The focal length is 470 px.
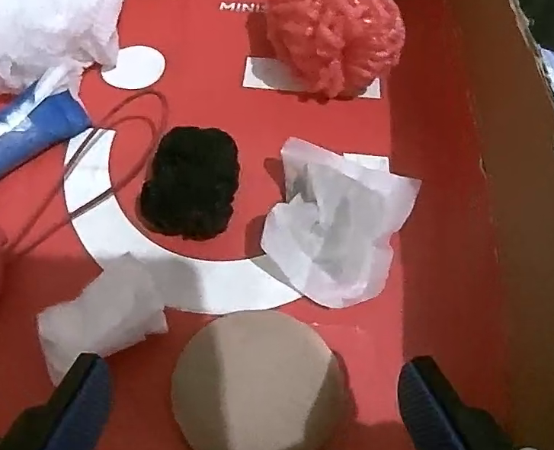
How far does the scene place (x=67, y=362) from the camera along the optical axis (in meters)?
0.130

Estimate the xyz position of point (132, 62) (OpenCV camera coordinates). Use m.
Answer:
(-0.071, -0.082, 0.218)

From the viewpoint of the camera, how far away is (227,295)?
16.5 cm

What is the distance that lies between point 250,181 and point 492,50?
109 millimetres

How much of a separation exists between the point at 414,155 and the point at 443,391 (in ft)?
0.405

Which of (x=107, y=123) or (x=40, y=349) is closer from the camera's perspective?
(x=40, y=349)

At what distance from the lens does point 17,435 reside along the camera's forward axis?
0.072 metres

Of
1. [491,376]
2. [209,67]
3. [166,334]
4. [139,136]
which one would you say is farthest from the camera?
[209,67]

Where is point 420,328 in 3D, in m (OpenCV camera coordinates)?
(0.052, 0.037, 0.161)

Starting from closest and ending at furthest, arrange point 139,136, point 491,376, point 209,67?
point 491,376
point 139,136
point 209,67

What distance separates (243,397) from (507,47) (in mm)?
149

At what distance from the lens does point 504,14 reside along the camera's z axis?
0.144 metres

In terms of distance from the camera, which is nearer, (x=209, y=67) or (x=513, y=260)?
(x=513, y=260)

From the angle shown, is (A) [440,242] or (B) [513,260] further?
(A) [440,242]

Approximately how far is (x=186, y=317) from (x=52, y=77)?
0.383 ft

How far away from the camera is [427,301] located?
0.164 m

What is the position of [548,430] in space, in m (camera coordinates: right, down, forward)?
(0.069, 0.051, 0.096)

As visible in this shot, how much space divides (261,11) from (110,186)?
0.430 ft

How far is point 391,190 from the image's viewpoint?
0.573 ft

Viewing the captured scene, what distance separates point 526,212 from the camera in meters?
0.128

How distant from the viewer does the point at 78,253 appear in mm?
168

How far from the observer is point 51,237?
0.170 m

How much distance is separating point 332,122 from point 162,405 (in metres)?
0.137
